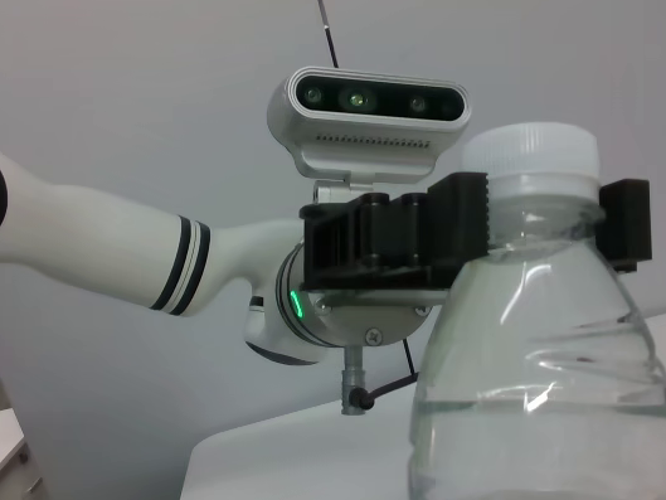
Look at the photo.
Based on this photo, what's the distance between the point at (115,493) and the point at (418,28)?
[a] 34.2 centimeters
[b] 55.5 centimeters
b
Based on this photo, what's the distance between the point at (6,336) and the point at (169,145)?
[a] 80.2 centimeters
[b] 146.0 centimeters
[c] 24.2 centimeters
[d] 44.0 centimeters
c
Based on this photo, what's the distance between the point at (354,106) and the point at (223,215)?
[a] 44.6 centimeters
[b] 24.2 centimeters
a
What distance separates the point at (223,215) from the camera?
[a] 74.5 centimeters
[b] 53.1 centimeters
a
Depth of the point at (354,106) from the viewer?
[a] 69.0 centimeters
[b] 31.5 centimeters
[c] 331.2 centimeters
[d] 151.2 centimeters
b
